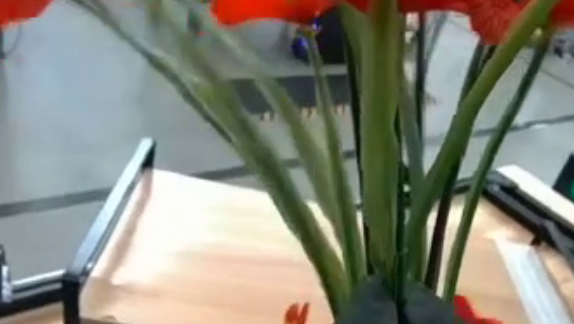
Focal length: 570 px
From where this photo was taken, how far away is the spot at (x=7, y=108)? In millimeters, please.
2800
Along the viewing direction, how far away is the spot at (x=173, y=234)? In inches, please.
19.0
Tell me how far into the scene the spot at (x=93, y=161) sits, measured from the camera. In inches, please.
99.8
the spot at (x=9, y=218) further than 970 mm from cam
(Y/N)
Y
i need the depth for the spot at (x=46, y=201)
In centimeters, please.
222.1
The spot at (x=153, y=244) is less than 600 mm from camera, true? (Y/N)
Y
